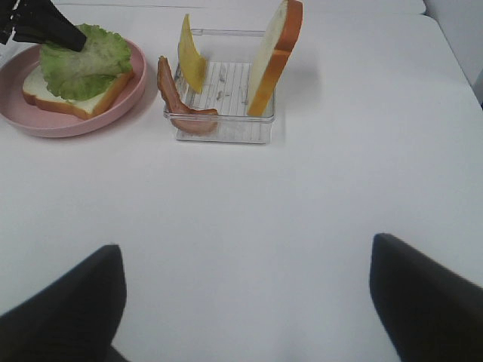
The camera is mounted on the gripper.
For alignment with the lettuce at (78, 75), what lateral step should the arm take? 8 in left
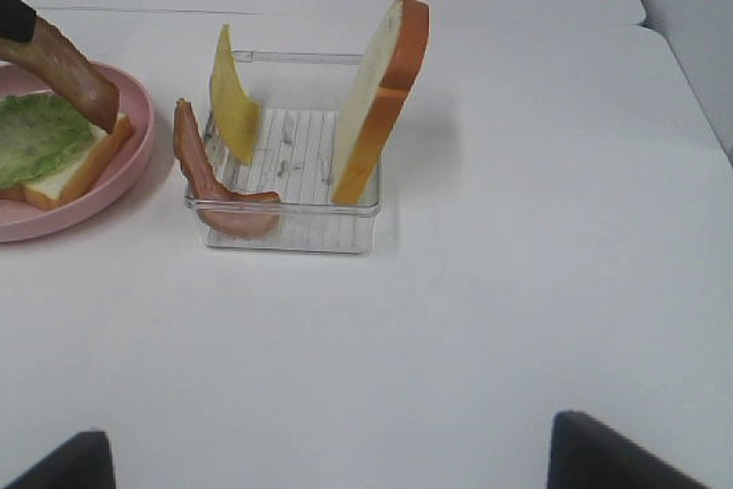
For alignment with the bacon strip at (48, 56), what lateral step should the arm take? 7 in left
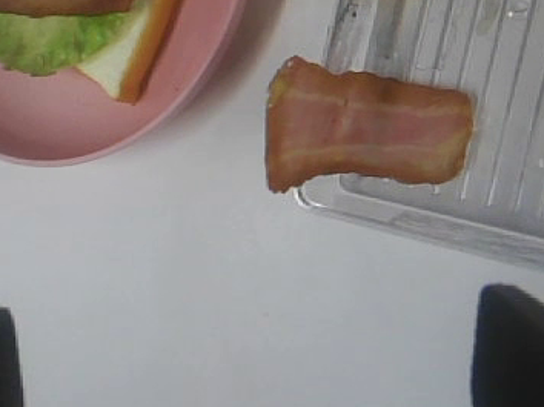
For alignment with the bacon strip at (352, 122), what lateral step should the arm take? 2 in right
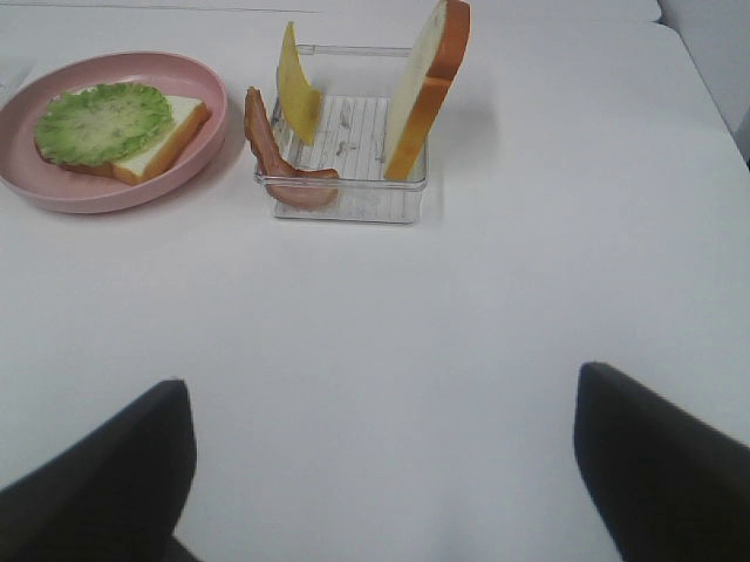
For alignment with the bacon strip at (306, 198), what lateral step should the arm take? 2 in left
